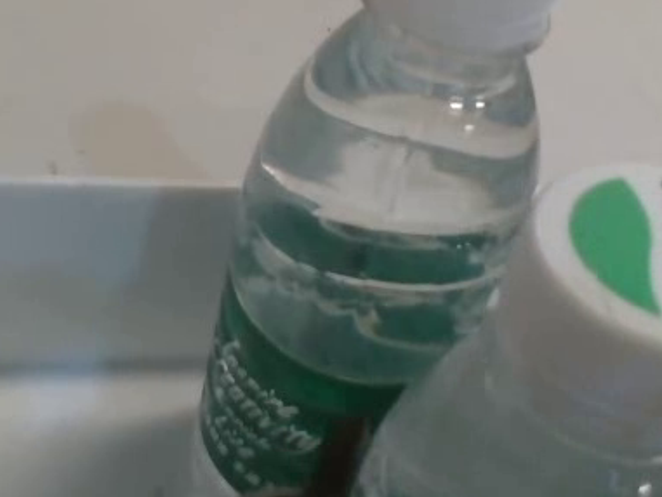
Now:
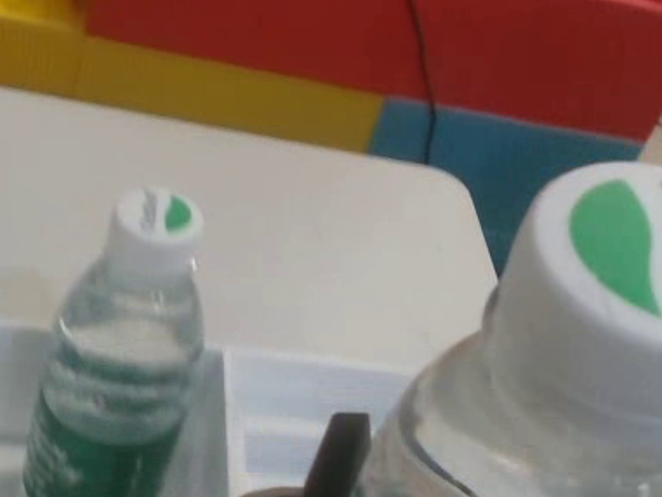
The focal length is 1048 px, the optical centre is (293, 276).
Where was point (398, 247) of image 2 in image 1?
[621, 23]
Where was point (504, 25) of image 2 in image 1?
out of view
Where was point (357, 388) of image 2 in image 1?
out of view
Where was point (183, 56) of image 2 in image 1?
out of view
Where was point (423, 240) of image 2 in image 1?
[650, 10]
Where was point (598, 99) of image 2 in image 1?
out of view
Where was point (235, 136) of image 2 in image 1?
out of view
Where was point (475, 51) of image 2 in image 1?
out of view
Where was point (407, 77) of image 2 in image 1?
out of view
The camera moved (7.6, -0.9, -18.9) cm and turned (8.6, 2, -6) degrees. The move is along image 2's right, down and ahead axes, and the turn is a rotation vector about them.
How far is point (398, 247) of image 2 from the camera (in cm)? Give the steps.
Match in image 1: (621, 23)
Lens distortion: small
With the camera's turn undone = (621, 23) rotated by (-8.6, -2, 6) degrees = (590, 219)
Shift in x = 590 - 398 = 192 px
Pixels from centre = 590 - 293 = 297 px
Depth = (focal length × move right - pixels from centre × move ahead) / shift = (1048 × 7.6 - 297 × (-18.9)) / 192 = (7964.8 - (-5613.3)) / 192 = 13578.1 / 192 = 70.7 cm
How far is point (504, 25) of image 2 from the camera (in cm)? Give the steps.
Match in image 1: out of view, so can't triangulate
Depth ≈ 102.9 cm
